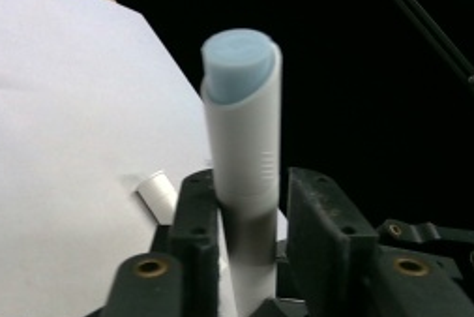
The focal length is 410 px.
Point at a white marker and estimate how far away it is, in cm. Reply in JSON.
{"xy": [242, 57], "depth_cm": 6.9}
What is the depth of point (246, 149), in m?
0.079
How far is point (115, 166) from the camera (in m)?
0.314
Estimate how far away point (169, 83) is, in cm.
50.2
